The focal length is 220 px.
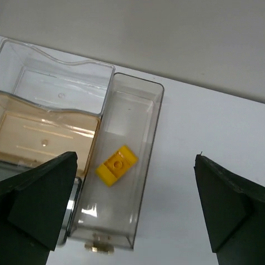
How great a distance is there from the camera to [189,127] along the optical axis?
14.58 inches

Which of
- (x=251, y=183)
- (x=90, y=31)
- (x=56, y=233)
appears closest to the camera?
(x=251, y=183)

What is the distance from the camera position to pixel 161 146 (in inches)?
14.08

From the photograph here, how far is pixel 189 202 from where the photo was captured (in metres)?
0.339

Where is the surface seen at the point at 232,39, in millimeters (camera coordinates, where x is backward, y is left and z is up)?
(-267, -126, 117)

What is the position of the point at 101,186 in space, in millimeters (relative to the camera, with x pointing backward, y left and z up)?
(-331, 46, -81)

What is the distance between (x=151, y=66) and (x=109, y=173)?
0.626 ft

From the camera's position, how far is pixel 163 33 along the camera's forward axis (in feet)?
0.939

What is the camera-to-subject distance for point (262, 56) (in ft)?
0.929

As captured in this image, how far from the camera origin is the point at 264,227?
61 mm

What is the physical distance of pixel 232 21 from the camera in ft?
0.792

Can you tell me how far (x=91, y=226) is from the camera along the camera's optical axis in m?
0.316

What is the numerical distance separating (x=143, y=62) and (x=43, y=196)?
1.000 ft

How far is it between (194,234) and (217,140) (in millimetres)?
156

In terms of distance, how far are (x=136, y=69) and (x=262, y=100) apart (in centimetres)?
24.3

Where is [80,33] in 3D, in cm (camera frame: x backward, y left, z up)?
(-32.8, 7.7, 14.7)

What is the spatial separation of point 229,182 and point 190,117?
0.295 meters

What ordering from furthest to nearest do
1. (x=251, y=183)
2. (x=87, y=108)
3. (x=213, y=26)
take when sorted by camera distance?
(x=87, y=108)
(x=213, y=26)
(x=251, y=183)

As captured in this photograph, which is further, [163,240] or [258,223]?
[163,240]

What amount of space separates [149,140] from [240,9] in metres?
0.213

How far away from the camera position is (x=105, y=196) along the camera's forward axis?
328 millimetres

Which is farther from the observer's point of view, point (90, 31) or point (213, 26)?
point (90, 31)

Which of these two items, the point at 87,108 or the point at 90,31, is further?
the point at 87,108
